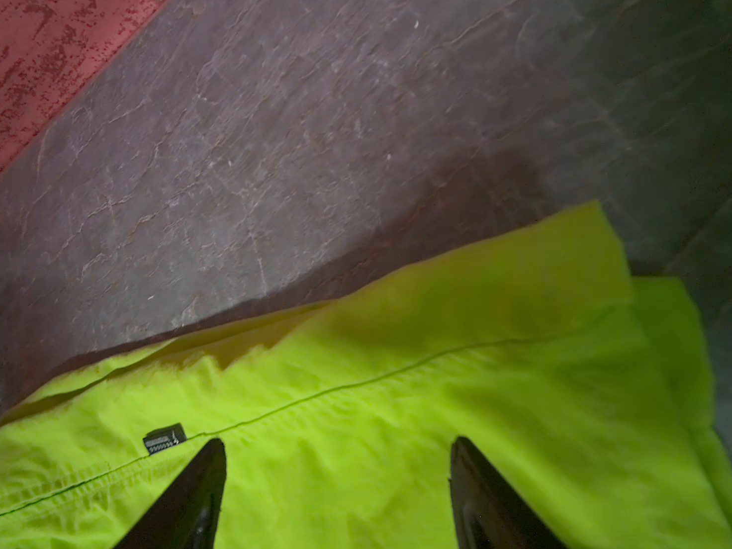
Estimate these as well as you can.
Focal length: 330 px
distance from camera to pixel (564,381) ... 12.5 centimetres
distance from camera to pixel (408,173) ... 16.6 centimetres
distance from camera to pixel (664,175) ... 13.0 centimetres
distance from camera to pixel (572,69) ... 14.3 centimetres
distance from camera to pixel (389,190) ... 16.9 centimetres
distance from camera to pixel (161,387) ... 18.7 centimetres
